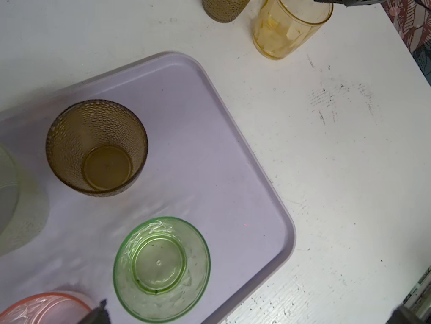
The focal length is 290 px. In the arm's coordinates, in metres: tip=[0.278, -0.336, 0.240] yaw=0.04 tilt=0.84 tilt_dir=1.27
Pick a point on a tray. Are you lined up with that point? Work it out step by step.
Tray: at (239, 173)
Spot straight below the gripper: (169, 279)
Error right in the image ~ 0.076 m
Error up in the image ~ 0.110 m
Image right, in the arm's axes = (cos(yaw), sin(yaw)) = (cos(0.04), sin(0.04)) = (0.999, 0.040)
Image up, in the arm's axes = (-sin(yaw), cos(yaw)) = (-0.040, 0.999)
Move = error right * image right + error up * image up = 0.076 * (0.999, 0.040) + 0.110 * (-0.040, 0.999) = (0.072, 0.113) m
New position = tip + move = (0.278, -0.336) + (0.072, 0.113) = (0.350, -0.223) m
Length of the move = sqrt(0.072**2 + 0.113**2) = 0.134 m
Lined up (within 0.02 m)? 0.134 >= 0.02, so no
